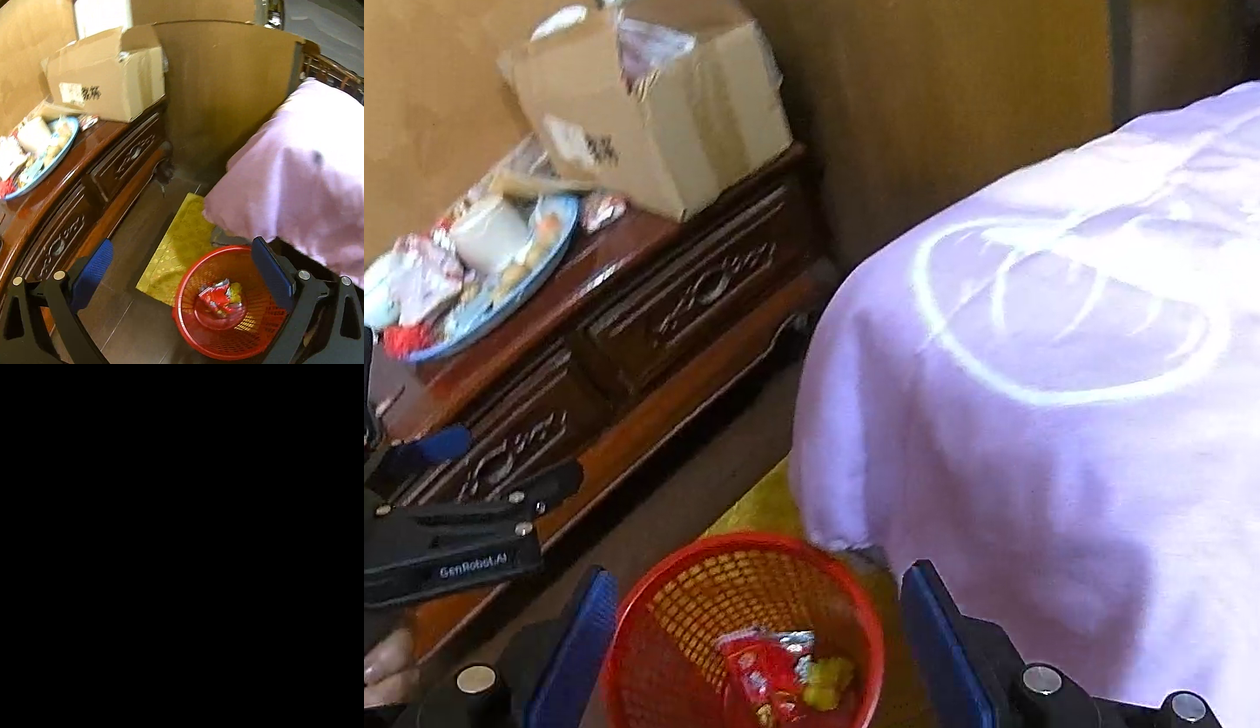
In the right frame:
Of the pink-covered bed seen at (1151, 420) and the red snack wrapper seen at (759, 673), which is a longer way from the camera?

That's the red snack wrapper.

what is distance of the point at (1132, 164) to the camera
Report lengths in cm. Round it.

The camera is 30 cm from the point at (1132, 164).

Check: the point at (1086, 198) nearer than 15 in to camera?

yes

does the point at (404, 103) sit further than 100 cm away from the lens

no

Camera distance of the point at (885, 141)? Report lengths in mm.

I'd say 625 mm.

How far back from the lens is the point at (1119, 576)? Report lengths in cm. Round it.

That's 16 cm.

